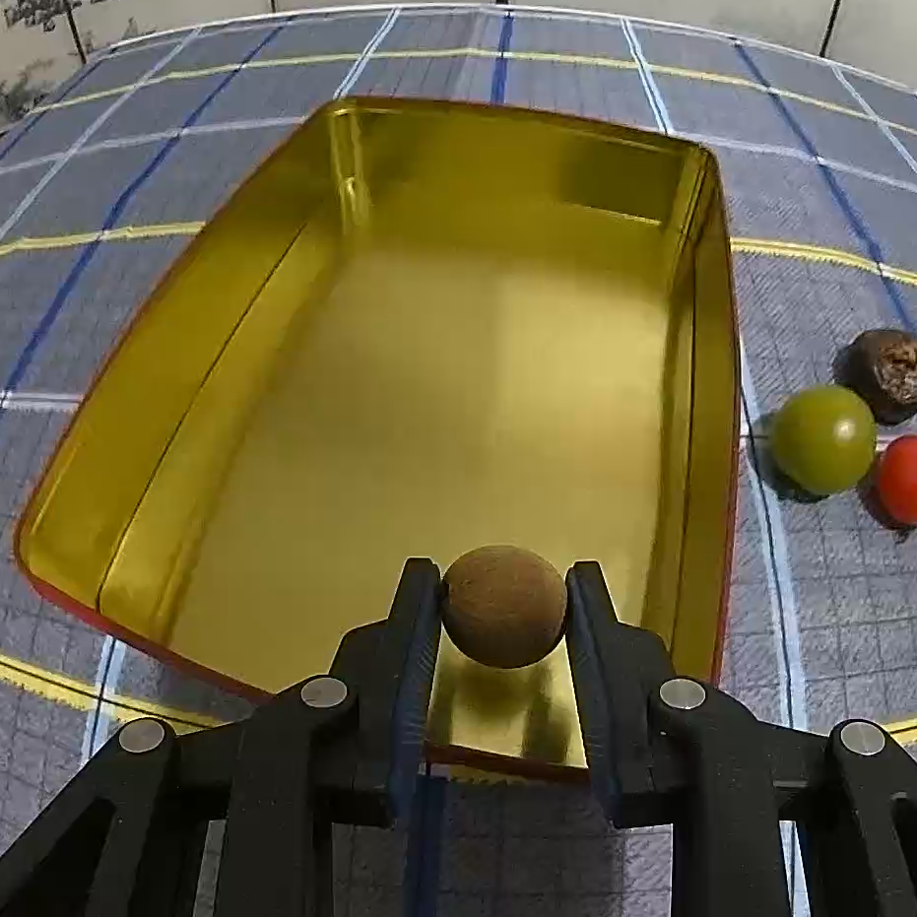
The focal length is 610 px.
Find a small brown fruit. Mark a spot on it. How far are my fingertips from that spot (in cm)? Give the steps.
Where the fingertips would meet: pixel (496, 577), depth: about 13.1 cm
Small brown fruit: pixel (504, 608), depth: about 10.6 cm
Ahead = object depth - fingertip depth = 10.6 - 13.1 = -2.5 cm
Right of the fingertips: about 0.2 cm
Down from the fingertips: about -0.1 cm
Straight-line distance = sqrt(ahead^2 + right^2 + down^2) = sqrt((-2.5)^2 + 0.2^2 + (-0.1)^2) = 2.5 cm
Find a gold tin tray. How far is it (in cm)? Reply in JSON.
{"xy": [449, 328], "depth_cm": 22.5}
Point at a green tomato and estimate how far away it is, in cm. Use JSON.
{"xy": [821, 434], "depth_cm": 16.9}
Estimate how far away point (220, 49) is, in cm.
41.6
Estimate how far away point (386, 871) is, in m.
0.12
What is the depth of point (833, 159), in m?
0.33
